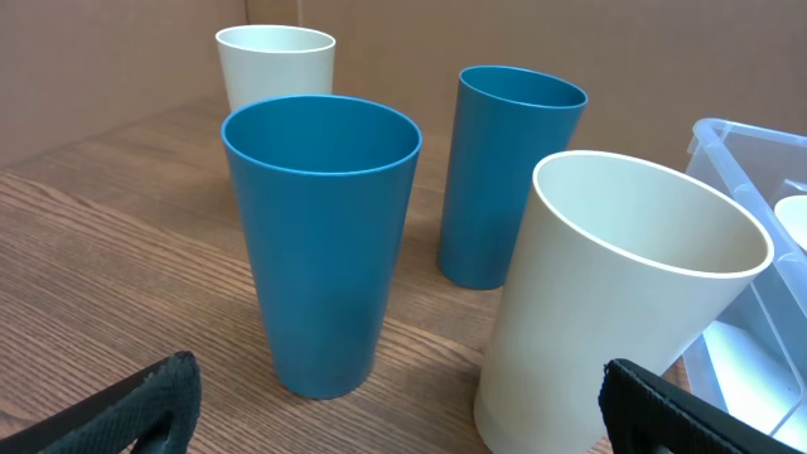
How far are the pincers' tips from the light blue cup at column 323, row 149?
Options: 98 mm | 56 mm | 169 mm
-> 169 mm
How far forward is the container at column 747, row 357, measured from the fingertips along where the gripper points?
Options: 25 mm | 174 mm | 48 mm | 91 mm
-> 174 mm
How far sideways must you move the gripper to be aligned with the container at column 747, row 357?
Options: 272 mm to the left | 272 mm to the right
-> 272 mm to the right
